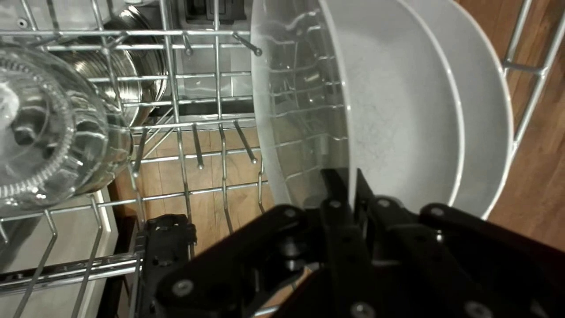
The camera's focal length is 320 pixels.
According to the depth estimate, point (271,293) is 11.3 cm from the camera.
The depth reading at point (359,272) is 8.2 cm.
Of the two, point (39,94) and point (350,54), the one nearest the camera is point (39,94).
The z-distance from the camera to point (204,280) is 8.7 cm.
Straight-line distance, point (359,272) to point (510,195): 166.3 cm.
